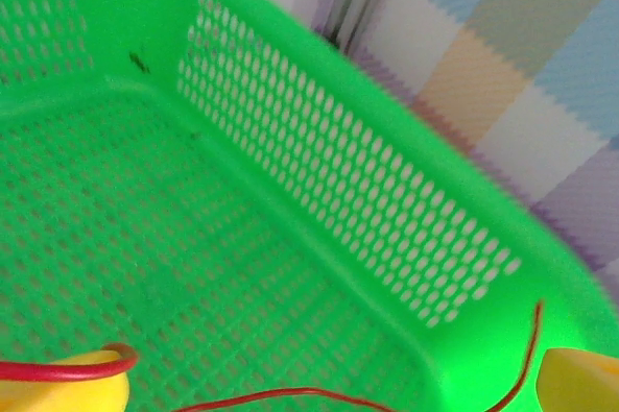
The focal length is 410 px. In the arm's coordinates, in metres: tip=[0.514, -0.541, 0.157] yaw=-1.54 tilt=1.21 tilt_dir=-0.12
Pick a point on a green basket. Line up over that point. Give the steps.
Green basket: pixel (223, 206)
Spot straight below the gripper: below the picture
Gap right in the picture ≈ -0.027 m
Gap up in the picture ≈ 0.141 m
Picture right, in the arm's axes = (cos(yaw), sin(yaw)) = (cos(-1.54), sin(-1.54)) = (0.031, -1.000)
Picture up, in the arm's axes = (-sin(yaw), cos(yaw)) = (1.000, 0.031)
Move = gap right · picture right + gap up · picture up = -0.027 · (0.031, -1.000) + 0.141 · (1.000, 0.031) = (0.140, 0.031) m
Goal = tip + move = (0.514, -0.541) + (0.140, 0.031) = (0.654, -0.510) m
Distance to move = √(0.140² + 0.031²) = 0.143 m
Lined up before the move (within 0.02 m)? 0.143 ≥ 0.02, so no
